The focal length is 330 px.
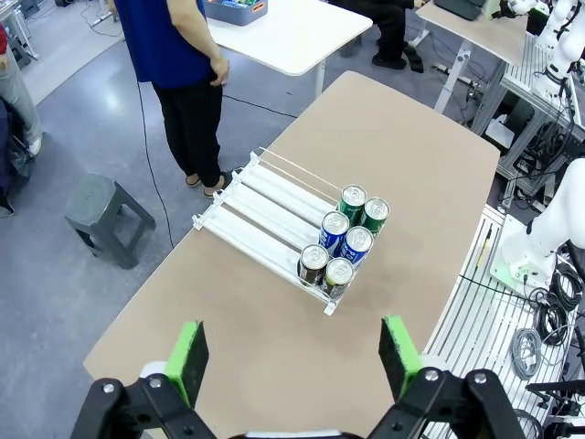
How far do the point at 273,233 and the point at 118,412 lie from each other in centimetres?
67.1

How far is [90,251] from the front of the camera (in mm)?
1642

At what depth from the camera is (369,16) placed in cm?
204.1

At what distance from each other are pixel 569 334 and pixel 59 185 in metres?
2.82

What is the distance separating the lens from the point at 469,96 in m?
2.39

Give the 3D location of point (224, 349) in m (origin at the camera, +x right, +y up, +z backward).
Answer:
(-0.144, -0.264, -0.637)

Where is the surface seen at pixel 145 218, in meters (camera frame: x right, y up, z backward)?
(-0.800, 0.020, -1.654)

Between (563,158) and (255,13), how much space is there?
184.9 cm

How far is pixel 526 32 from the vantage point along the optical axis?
1757mm

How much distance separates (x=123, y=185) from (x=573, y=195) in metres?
2.18

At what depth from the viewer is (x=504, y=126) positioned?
6.021ft

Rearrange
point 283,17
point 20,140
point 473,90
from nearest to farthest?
1. point 283,17
2. point 20,140
3. point 473,90

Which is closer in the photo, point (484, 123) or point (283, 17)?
point (283, 17)

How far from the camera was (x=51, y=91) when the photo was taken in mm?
2334

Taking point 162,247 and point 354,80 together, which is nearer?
point 354,80

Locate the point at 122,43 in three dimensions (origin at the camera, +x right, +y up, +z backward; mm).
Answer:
(-1727, 1787, -2645)

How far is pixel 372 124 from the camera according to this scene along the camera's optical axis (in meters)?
0.93

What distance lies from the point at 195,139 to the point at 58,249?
115.7cm

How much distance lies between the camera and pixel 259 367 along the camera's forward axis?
2.043ft

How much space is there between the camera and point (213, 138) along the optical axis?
4.837 ft

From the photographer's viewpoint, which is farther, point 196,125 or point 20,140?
point 20,140

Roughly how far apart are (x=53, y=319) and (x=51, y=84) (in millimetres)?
2330

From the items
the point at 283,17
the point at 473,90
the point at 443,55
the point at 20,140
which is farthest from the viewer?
the point at 443,55
